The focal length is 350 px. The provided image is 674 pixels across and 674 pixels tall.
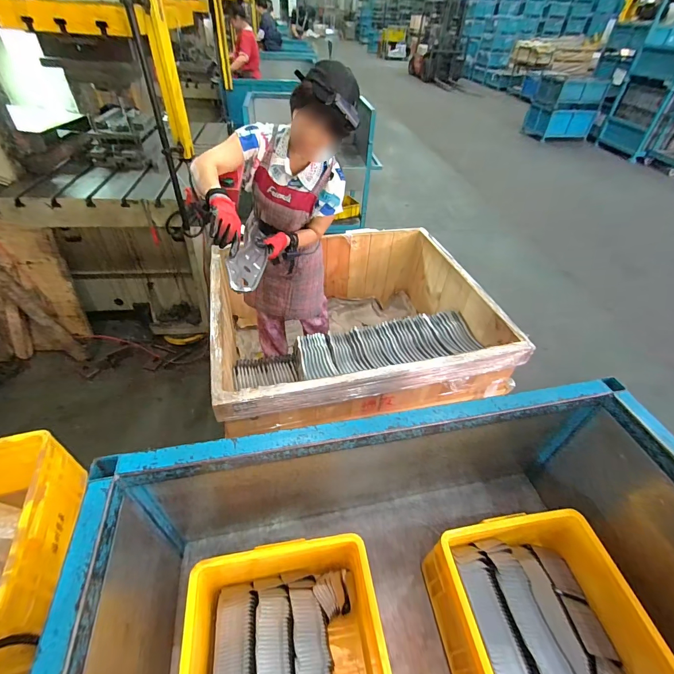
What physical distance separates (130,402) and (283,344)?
1068mm

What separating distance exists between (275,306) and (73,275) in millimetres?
1369

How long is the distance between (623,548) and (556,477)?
0.19 meters

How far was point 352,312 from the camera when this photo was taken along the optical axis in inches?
100.29

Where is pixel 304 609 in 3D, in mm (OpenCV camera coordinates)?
(-64, 544, 699)

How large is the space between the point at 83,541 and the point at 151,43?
1532 mm

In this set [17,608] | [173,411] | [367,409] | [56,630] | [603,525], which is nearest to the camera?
[56,630]

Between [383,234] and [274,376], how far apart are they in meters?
1.18

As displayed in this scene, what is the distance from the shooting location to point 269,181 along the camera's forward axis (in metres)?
1.30

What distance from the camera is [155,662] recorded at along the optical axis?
24.85 inches

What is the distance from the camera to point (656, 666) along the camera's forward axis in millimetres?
611

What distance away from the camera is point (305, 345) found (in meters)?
1.77

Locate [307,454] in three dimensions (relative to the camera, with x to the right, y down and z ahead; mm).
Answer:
(-51, 205, 610)

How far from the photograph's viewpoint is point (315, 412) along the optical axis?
4.749 ft

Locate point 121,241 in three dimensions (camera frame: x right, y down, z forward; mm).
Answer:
(-1299, -575, 2092)

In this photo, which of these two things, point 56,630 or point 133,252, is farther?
point 133,252

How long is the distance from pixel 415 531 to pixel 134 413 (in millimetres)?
1940

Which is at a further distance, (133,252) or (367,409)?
(133,252)

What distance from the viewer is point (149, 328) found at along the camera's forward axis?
2532 mm

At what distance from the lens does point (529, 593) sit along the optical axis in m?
0.68

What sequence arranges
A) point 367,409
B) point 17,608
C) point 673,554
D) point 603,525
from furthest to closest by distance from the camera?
1. point 367,409
2. point 603,525
3. point 673,554
4. point 17,608

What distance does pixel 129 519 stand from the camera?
57.1 centimetres

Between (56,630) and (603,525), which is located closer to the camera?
(56,630)
